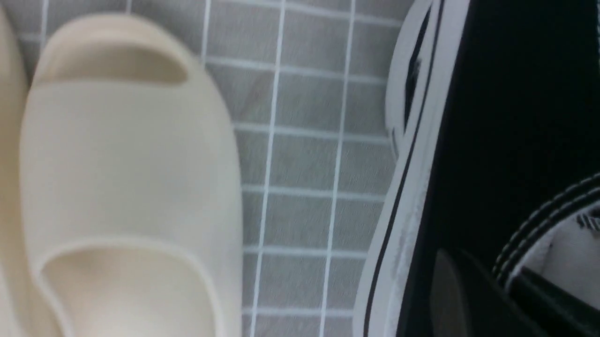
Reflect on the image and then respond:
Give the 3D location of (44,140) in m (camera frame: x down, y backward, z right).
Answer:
(-0.017, -0.210, -0.127)

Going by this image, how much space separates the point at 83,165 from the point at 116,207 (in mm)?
27

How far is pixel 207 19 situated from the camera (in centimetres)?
27.7

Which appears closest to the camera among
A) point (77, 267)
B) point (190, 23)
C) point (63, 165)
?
point (63, 165)

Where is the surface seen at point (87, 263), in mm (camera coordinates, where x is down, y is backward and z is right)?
(51, -243, -122)

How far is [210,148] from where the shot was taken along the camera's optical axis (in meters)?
0.24

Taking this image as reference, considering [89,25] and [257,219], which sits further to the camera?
[257,219]

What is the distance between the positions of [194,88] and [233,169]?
5.3 cm

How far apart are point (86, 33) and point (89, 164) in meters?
0.09

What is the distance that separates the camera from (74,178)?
19.9cm

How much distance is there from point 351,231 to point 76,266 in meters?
0.17

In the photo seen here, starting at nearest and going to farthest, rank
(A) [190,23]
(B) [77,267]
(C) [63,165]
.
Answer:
(C) [63,165] < (B) [77,267] < (A) [190,23]

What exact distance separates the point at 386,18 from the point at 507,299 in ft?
0.81

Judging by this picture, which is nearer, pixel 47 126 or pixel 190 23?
pixel 47 126

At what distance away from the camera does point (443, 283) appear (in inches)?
4.27

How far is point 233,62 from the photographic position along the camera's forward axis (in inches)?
11.04

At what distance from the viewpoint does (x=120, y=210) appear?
0.20 metres

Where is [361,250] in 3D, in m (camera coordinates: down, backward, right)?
(0.054, -0.300, 0.042)

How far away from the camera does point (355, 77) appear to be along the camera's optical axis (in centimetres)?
29.5

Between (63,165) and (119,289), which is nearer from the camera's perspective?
(63,165)

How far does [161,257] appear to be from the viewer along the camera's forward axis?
25.9cm

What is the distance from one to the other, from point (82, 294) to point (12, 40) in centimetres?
15.4

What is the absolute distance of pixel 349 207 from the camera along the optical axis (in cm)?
29.7
